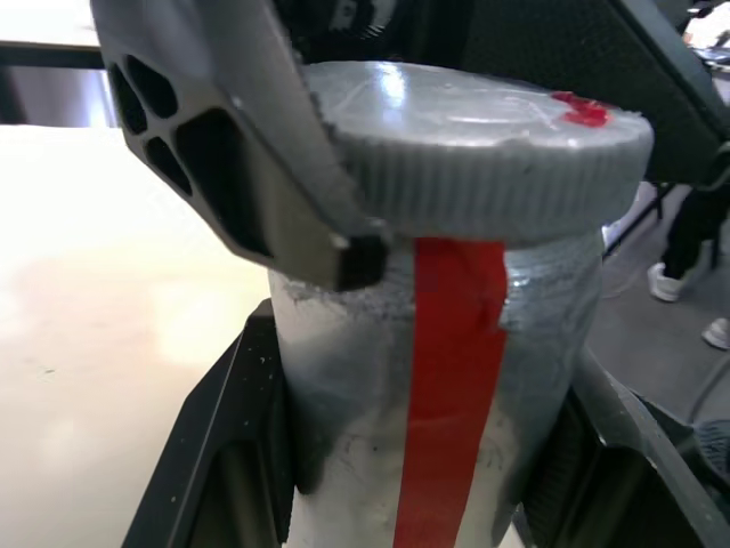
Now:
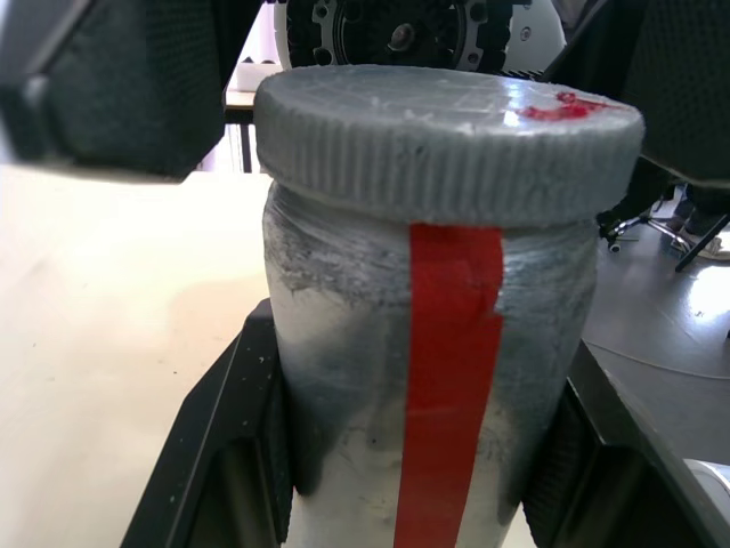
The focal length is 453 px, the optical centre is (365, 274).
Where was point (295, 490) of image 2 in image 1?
on the gripper
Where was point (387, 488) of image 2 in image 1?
moved
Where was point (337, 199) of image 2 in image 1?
moved
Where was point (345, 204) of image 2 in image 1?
moved
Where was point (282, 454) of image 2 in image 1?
on the gripper
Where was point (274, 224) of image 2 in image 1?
moved
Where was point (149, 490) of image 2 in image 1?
on the gripper
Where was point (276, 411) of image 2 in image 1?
on the gripper
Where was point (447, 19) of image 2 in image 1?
out of view
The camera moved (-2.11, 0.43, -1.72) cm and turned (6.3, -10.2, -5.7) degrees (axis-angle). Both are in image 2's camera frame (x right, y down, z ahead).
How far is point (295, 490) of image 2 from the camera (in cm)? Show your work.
Match in image 1: it moves with the camera, so can't triangulate
Depth by eye ≈ 7.5 cm
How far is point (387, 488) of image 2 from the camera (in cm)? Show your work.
Match in image 1: it moved, so can't triangulate
Depth by eye ≈ 6.3 cm
